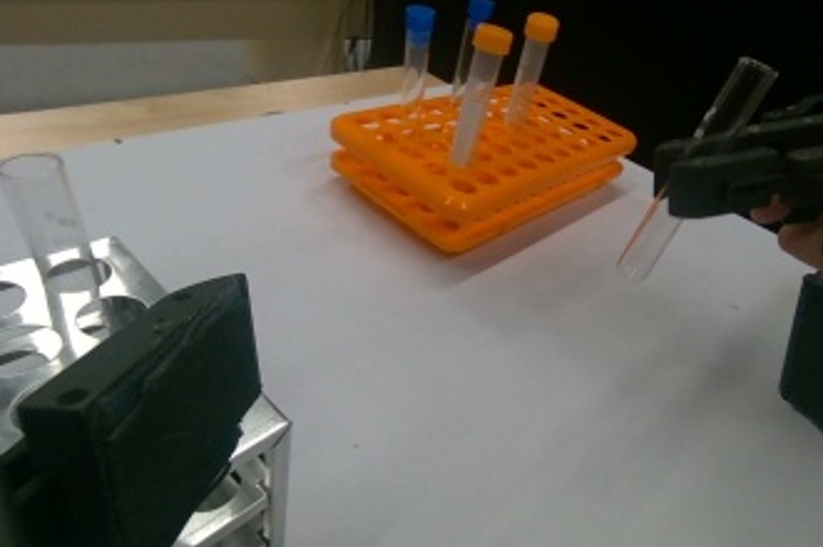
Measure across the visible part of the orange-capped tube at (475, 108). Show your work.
Real size ~ 8.3 cm
Opposite edges: (461, 166), (496, 26)
Apparent size = sqrt((496 - 461)**2 + (166 - 26)**2) = 144 px
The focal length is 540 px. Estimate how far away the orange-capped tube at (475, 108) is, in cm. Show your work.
Depth = focal length * real size / apparent size = 540 * 8.3 / 144 = 31.1 cm
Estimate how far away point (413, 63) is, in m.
0.33
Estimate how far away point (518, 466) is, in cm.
23.8
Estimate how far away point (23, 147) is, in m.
0.37
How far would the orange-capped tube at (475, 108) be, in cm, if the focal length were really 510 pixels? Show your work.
Depth = focal length * real size / apparent size = 510 * 8.3 / 144 = 29.4 cm
